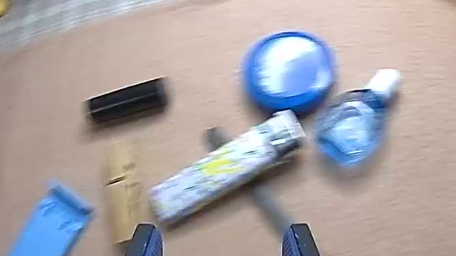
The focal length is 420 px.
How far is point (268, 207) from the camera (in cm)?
20.7
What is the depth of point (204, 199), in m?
0.209
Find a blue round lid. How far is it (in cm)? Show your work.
Pixel: (288, 71)
Edge pixels: (242, 72), (334, 72)
Span in pixels = 334 − 242 = 92 px
Actual span ≈ 5.0 cm
Distance = focal length × actual span / span in pixels = 420 × 5.0 / 92 = 22.8 cm
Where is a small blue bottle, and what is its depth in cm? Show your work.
Pixel: (353, 123)
Edge pixels: (333, 100), (382, 125)
Span in pixels = √((382 − 333)² + (125 − 100)²) = 55 px
Actual span ≈ 2.8 cm
Distance = focal length × actual span / span in pixels = 420 × 2.8 / 55 = 21.4 cm
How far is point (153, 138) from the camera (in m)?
0.246
